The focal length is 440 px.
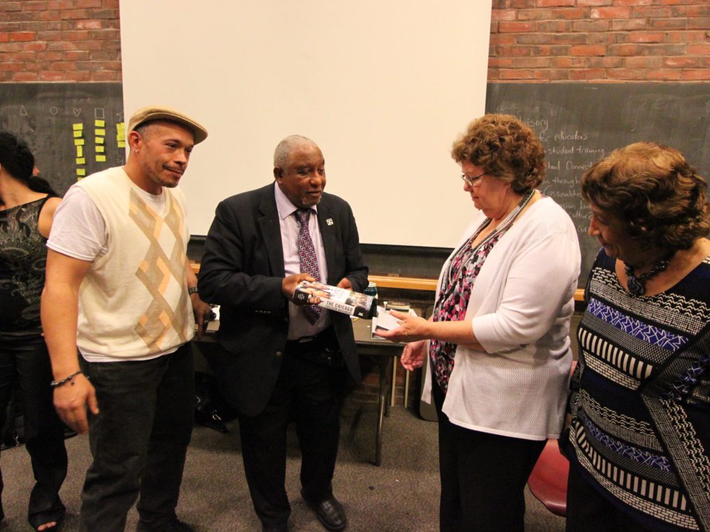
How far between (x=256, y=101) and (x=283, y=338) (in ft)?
6.30

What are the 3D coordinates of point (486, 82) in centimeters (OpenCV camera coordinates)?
(82, -115, 272)

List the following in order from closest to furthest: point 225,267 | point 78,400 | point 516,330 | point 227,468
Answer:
1. point 516,330
2. point 78,400
3. point 225,267
4. point 227,468

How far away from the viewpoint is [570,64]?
2.66 meters

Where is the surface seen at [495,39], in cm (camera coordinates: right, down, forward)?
(88, -142, 273)

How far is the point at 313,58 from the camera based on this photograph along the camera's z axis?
2839 millimetres

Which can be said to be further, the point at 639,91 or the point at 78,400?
the point at 639,91

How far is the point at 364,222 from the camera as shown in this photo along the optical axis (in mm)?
2998

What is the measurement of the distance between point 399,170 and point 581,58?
1293 millimetres

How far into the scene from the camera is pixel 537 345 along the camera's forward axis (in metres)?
1.19

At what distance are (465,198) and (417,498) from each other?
5.82 ft

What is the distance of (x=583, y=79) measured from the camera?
266cm

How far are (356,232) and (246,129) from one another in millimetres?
1534

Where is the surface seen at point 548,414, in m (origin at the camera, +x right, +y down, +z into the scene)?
(0.53, 0.40, 1.18)

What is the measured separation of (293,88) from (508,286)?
90.4 inches

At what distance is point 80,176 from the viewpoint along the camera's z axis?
132 inches

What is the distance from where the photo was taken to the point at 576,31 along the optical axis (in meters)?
2.62

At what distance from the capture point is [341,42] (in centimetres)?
278

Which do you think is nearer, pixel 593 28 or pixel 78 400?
pixel 78 400

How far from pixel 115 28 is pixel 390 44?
1.98m

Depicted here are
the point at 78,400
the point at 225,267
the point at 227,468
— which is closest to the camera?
the point at 78,400

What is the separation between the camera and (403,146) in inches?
112

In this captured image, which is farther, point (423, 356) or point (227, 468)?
point (227, 468)
